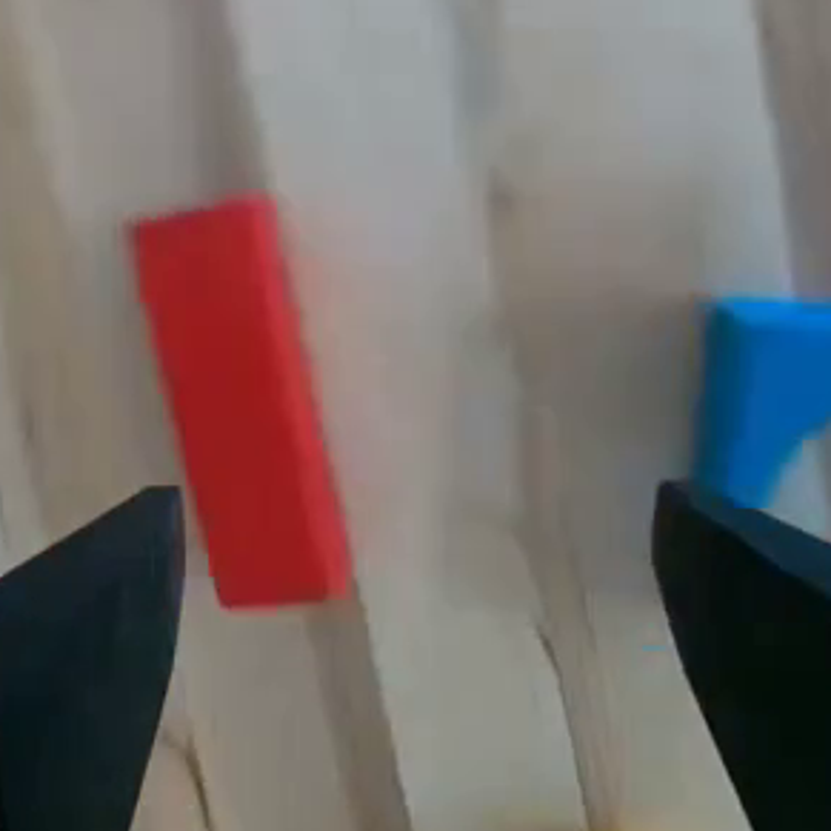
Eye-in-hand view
I'm curious how long the red bar at [241, 409] is. [millimetres]

78 mm.

Set the gripper width for the red bar at [241, 409]: how wide is it, in millimetres?

28 mm.

Of the red bar at [241, 409] and the blue arch at [809, 381], which sits deeper in the scene?

The red bar.

